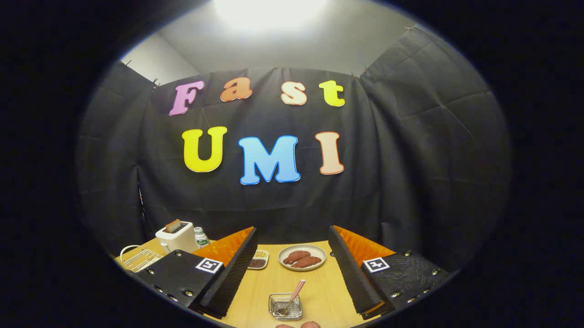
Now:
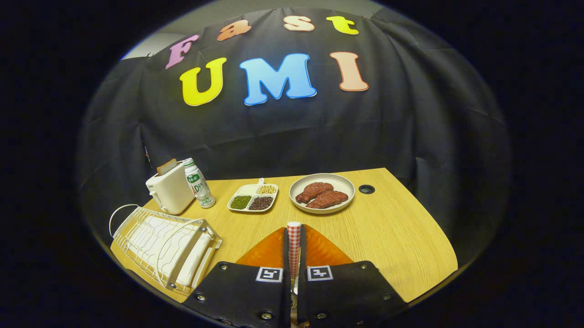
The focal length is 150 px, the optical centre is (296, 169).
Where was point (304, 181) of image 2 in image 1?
[288, 250]
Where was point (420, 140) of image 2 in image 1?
[386, 208]
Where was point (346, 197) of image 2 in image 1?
[319, 260]
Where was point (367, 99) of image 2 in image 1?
[342, 179]
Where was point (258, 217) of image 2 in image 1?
[256, 272]
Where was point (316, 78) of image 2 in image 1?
[301, 161]
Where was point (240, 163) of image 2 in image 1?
[232, 229]
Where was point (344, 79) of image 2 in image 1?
[324, 162]
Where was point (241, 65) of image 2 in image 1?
[239, 142]
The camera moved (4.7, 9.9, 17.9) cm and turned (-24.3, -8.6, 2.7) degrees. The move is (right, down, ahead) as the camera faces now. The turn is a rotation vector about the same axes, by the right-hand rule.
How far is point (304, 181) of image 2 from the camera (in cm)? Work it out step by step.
Match in image 1: (288, 250)
Lens distortion: too large to triangulate
Depth by eye: about 52.8 cm
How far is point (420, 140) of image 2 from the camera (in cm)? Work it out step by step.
Match in image 1: (386, 208)
Lens distortion: too large to triangulate
Depth by eye: about 57.2 cm
